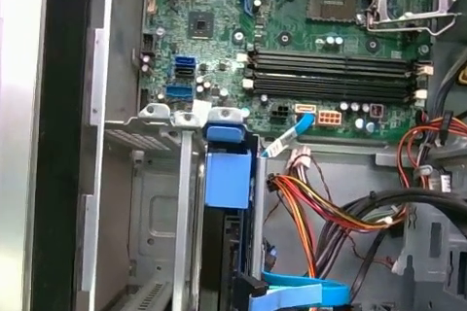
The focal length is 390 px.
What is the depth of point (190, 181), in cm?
19.5
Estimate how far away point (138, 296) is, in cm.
28.6
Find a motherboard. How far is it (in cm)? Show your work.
Pixel: (263, 35)
Opposite edges: (142, 48), (429, 48)
Span in pixels = 429 - 142 = 287 px
Real span ≈ 24.7 cm
Depth = focal length · real span / span in pixels = 390 · 24.7 / 287 = 33.6 cm
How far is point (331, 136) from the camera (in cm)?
34.1
